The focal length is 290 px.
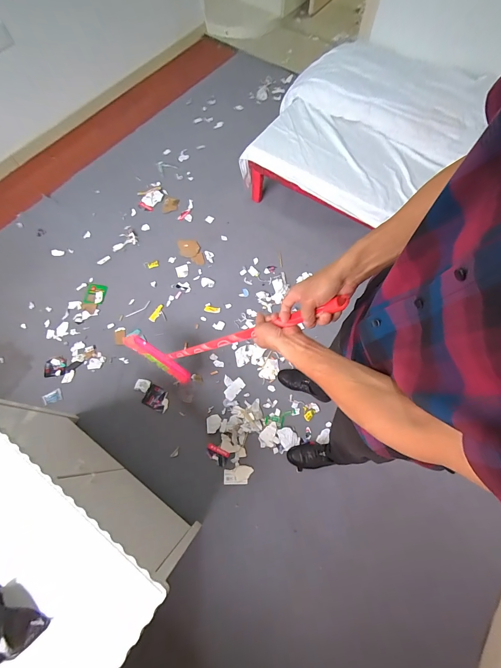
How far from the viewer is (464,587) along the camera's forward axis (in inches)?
45.12

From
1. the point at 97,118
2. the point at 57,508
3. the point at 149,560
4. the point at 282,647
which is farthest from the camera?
the point at 97,118

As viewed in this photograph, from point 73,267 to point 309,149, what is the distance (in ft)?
4.599

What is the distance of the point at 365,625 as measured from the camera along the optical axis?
117.8 cm

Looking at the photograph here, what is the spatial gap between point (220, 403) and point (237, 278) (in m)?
0.680

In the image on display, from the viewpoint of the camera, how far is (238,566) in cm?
118.9

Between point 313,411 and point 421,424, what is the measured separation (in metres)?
1.076

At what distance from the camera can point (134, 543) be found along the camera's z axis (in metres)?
1.032

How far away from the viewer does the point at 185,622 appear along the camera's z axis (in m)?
1.099

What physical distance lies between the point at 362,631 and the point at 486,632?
17.30 inches

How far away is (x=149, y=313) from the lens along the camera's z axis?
1.560 metres

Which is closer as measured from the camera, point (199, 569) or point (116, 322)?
point (199, 569)

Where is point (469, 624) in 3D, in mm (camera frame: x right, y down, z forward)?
(827, 1094, 1105)

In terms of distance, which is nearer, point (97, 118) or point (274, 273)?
point (274, 273)

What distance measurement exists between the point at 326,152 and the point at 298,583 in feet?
6.311

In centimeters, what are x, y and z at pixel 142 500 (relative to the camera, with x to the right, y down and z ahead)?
(-42.2, 64.9, 114.1)

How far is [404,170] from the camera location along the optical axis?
1.449 m

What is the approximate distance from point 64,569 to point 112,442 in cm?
64.2

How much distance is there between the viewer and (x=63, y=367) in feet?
4.722

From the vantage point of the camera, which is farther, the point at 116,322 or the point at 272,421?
the point at 116,322

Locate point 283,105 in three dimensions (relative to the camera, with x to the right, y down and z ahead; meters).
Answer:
(0.185, -1.283, 1.647)

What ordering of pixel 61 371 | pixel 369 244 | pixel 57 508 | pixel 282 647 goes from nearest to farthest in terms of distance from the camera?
pixel 369 244, pixel 57 508, pixel 282 647, pixel 61 371

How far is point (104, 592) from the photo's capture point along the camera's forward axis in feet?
2.081
